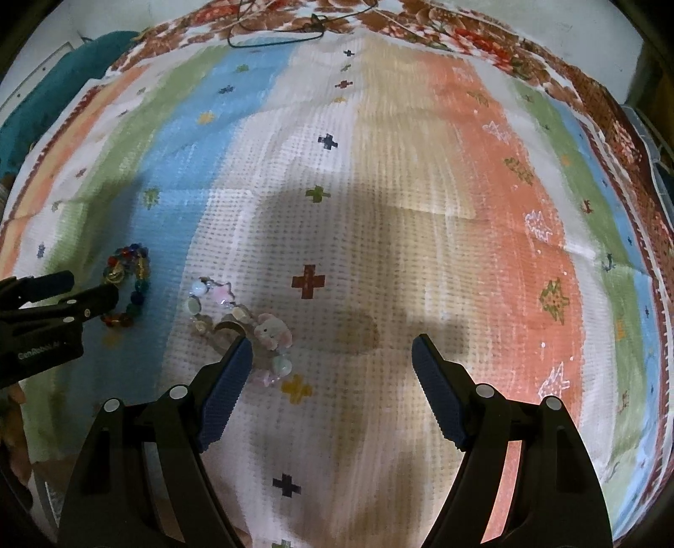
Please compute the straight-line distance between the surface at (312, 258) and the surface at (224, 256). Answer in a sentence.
Taking depth into account, the surface at (312, 258) and the surface at (224, 256) are 0.06 metres apart.
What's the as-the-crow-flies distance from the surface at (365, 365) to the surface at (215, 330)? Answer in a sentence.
The surface at (215, 330) lies at a distance from the surface at (365, 365) of about 0.09 metres.
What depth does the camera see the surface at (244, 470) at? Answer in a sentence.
The distance between the lens and the surface at (244, 470) is 0.11 metres.
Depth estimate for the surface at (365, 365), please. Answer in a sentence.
The surface at (365, 365) sits 0.13 metres from the camera.
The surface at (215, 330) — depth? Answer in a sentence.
From the lens, the surface at (215, 330) is about 0.14 metres away.
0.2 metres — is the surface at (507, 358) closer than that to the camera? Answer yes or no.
Yes
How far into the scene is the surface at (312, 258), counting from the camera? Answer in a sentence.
The z-distance from the camera to the surface at (312, 258) is 0.15 metres.
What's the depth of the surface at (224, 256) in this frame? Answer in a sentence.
The depth of the surface at (224, 256) is 0.15 metres.
